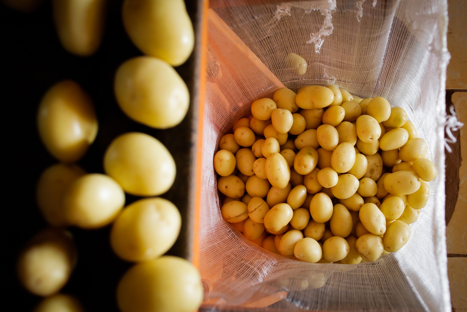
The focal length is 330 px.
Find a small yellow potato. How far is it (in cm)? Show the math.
Pixel: (67, 121)
Edges: (64, 81), (70, 161)
Apparent size = √((70 − 64)² + (161 − 81)²) = 80 px
Actual size ≈ 7.6 cm
Distance from the camera = focal length × actual size / apparent size = 330 × 7.6 / 80 = 31.4 cm
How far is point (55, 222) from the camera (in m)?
0.314
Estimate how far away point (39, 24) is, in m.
0.336
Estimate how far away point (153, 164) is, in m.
0.318
